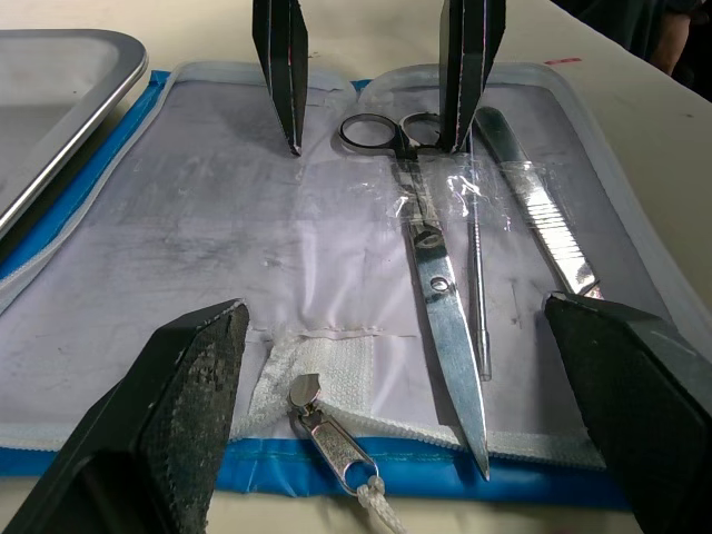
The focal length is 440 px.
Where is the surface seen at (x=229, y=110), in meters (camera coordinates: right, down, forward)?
(-0.050, -0.062, 0.173)

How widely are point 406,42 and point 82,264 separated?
0.659ft

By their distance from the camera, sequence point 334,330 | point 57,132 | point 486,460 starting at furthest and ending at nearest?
point 57,132 > point 334,330 > point 486,460

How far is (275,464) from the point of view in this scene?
0.277 feet

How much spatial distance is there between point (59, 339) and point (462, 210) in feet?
0.36

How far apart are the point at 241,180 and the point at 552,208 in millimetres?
97

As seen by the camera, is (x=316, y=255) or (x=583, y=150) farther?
(x=583, y=150)

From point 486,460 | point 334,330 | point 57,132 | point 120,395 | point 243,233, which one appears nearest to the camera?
point 120,395

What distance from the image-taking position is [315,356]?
0.10 meters

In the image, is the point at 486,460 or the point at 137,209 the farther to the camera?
the point at 137,209

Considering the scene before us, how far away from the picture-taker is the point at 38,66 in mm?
204

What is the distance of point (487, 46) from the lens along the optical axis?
132mm

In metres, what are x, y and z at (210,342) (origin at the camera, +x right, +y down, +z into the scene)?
(-0.025, 0.013, 0.076)

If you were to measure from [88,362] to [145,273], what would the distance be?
0.088 ft

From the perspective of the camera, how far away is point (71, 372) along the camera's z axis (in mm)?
96

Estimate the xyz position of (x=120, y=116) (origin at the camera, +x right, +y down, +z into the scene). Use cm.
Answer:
(-9.9, -6.3, 18.3)

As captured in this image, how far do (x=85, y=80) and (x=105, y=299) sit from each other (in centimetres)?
14.7

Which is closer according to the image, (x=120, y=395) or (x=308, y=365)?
(x=120, y=395)

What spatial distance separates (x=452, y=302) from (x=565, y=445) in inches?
1.53

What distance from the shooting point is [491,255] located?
118 mm

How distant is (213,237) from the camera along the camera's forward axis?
0.406 ft

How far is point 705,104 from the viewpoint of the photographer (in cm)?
18.2

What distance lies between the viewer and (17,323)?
0.345 ft
